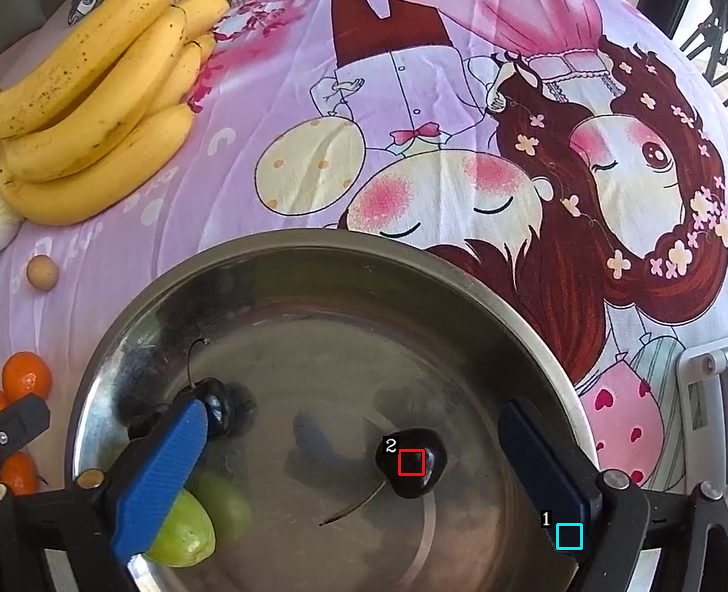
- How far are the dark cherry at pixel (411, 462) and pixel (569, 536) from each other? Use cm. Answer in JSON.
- {"value_cm": 7.3}
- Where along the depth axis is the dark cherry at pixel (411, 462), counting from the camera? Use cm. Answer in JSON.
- {"value_cm": 13.1}
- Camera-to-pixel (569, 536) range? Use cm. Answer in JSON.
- {"value_cm": 6.4}
